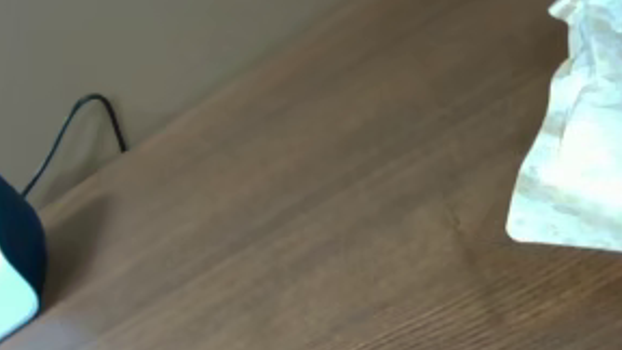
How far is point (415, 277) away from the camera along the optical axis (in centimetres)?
31.2

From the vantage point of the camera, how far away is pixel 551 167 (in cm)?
25.6

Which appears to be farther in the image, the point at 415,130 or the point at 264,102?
the point at 264,102

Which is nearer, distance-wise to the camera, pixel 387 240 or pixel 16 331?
pixel 387 240

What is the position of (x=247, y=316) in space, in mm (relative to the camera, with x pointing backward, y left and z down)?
(-356, 33, 73)

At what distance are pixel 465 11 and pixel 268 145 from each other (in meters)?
0.156

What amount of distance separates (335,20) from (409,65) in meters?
0.135

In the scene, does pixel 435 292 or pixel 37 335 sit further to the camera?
pixel 37 335

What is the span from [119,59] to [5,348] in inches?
9.77

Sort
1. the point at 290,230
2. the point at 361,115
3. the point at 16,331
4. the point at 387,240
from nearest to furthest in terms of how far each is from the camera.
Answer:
the point at 387,240 → the point at 290,230 → the point at 361,115 → the point at 16,331

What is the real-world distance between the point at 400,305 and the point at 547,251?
0.215 ft

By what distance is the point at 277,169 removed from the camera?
44.8 cm

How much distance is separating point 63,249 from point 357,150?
0.864 feet

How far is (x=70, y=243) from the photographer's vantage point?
53.8cm

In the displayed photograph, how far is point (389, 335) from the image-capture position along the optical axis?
0.967 feet

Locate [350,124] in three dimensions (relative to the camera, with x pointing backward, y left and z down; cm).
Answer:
(-43.9, -2.5, -3.1)

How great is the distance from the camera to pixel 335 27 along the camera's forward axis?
0.562 m

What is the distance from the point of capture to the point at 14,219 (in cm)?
50.8

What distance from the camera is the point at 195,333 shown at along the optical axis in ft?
1.208

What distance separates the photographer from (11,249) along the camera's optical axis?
18.79 inches

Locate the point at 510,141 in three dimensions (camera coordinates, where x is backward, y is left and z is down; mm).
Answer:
(-345, -97, -16)

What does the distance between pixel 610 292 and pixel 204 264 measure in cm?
23.5

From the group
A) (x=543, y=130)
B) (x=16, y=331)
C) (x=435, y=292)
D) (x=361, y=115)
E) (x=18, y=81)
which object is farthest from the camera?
(x=18, y=81)
